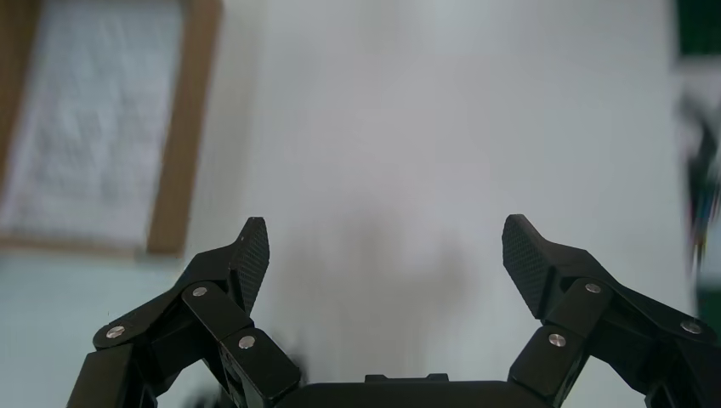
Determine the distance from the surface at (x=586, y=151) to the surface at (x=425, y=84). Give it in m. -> ~0.130 m
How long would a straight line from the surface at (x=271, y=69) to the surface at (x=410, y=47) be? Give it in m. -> ~0.109 m
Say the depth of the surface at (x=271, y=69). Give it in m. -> ~0.285 m
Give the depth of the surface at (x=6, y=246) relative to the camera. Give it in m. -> ~0.255 m
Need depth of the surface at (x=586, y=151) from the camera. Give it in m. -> ~0.275 m
